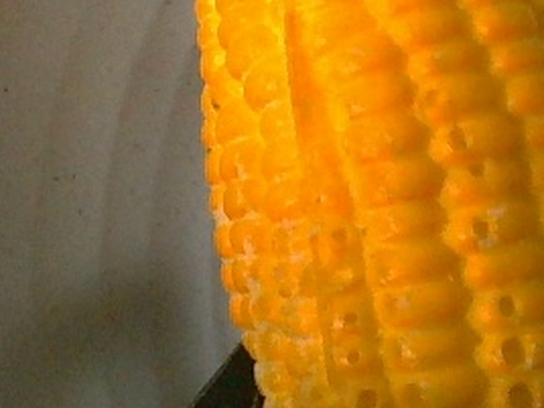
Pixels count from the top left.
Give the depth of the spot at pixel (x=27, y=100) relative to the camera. 4.0 in from the camera.
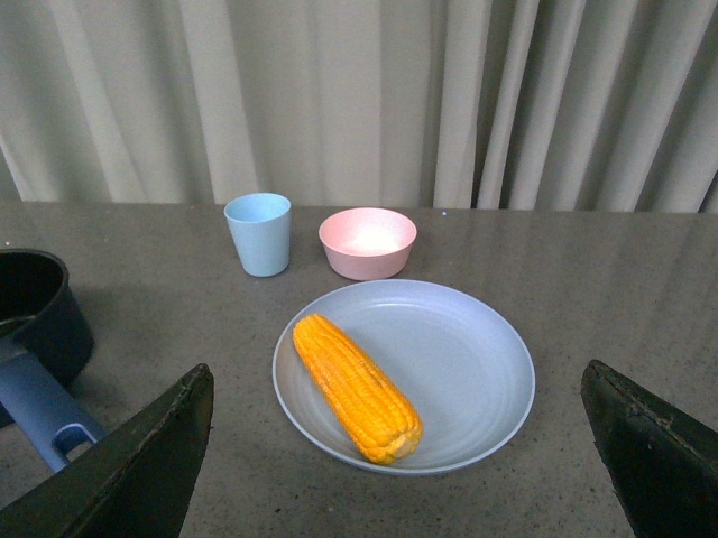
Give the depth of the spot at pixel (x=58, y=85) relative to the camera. 25.7 in from the camera.
